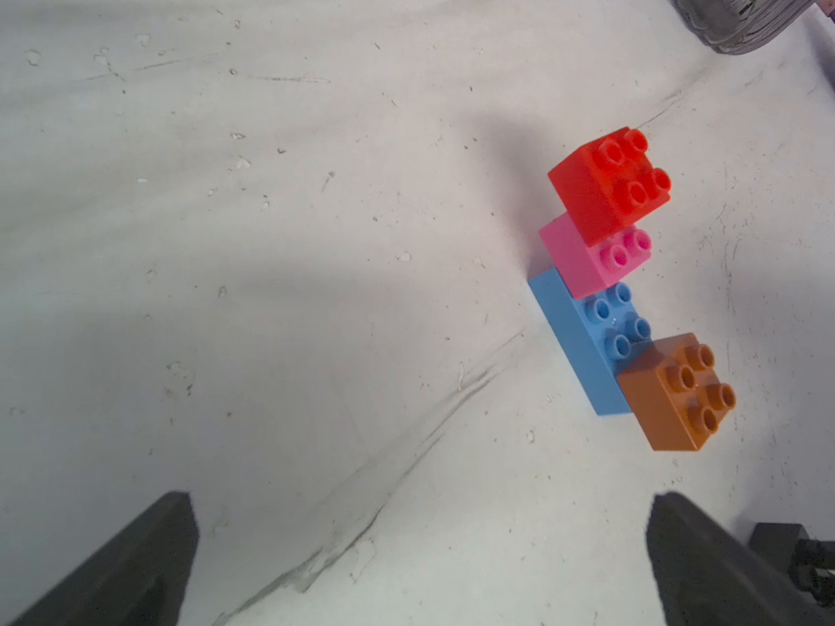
Question: Ranked by vertical place in the image, with rank 1 nearest the top edge, which of the pink brick at 592,268 or the square orange-brown brick at 679,399 has the lower-numbered rank? Return JSON.
Answer: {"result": "the pink brick"}

Question: Trimming one side off the image so that the pink brick at 592,268 stays in, which side goes, the left or right? Return JSON.
Answer: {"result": "left"}

